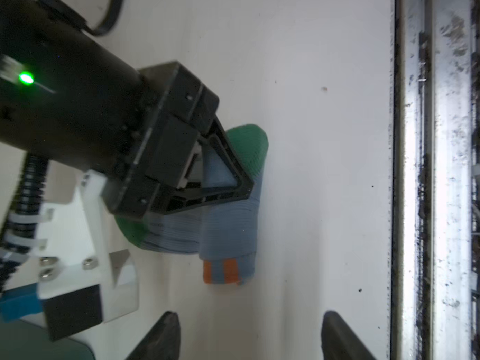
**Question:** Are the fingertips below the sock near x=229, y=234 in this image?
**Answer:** Yes.

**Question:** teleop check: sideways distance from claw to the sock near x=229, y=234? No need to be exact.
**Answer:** 15mm left, roughly.

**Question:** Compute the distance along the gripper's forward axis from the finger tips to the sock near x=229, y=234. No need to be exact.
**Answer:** 83mm.

